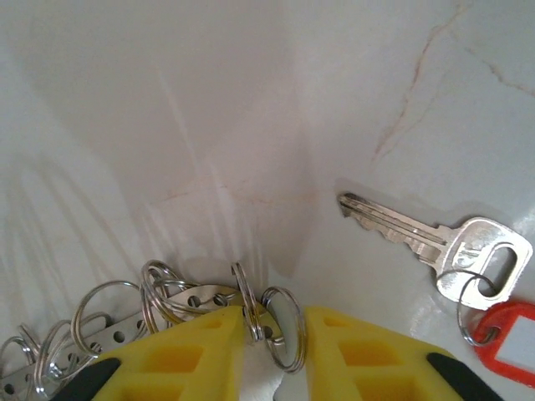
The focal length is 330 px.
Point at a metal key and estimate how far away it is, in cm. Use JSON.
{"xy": [463, 248], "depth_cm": 9.1}
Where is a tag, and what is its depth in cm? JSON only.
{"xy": [507, 355], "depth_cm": 9.0}
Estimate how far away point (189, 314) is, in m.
0.103
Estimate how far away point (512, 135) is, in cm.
8.7
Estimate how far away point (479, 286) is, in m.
0.091
